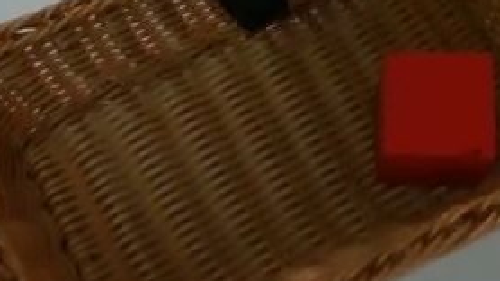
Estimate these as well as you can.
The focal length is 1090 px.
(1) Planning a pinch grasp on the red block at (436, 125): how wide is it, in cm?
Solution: 5.1 cm
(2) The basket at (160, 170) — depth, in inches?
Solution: 21.2 in
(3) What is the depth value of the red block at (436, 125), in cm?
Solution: 49.1 cm
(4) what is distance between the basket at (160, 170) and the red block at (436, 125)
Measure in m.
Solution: 0.140 m
